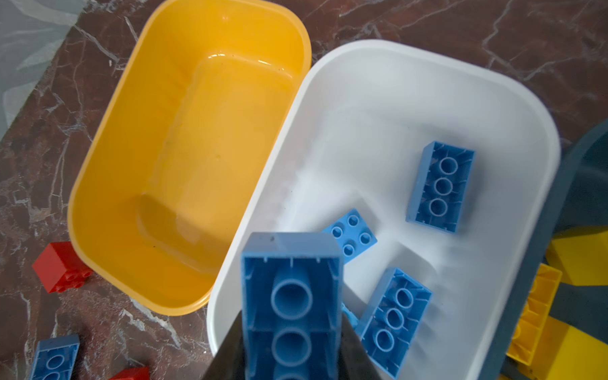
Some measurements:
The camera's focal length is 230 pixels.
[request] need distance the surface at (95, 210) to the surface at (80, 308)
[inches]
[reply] 5.3
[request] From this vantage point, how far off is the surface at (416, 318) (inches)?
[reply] 6.9
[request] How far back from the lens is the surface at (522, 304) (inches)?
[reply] 5.2
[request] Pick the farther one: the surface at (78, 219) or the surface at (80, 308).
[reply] surface at (80, 308)
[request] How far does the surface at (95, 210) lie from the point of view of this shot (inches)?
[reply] 7.9
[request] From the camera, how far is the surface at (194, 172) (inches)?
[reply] 9.5
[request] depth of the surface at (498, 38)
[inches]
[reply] 8.7
